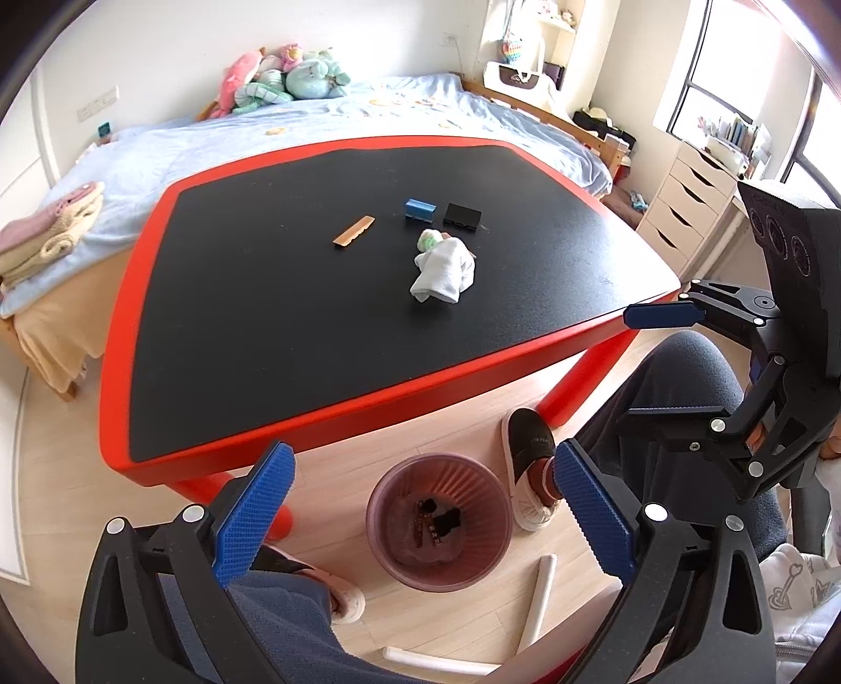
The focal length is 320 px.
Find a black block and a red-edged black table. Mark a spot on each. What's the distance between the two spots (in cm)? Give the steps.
Black block: at (462, 217), depth ~ 34.1 cm
Red-edged black table: at (263, 314), depth ~ 24.1 cm
Offset across the image ~ 21.5 cm
Depth offset = 34.1 - 24.1 = 10.0 cm
Distance = sqrt(offset across the image**2 + depth offset**2) = sqrt(21.5**2 + 10.0**2) = 23.7 cm
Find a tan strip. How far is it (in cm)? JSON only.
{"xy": [353, 231], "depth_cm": 31.0}
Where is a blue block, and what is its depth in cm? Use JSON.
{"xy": [420, 208], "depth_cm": 32.5}
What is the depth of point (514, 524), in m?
0.595
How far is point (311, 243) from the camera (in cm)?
29.9
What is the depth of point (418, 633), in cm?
44.6
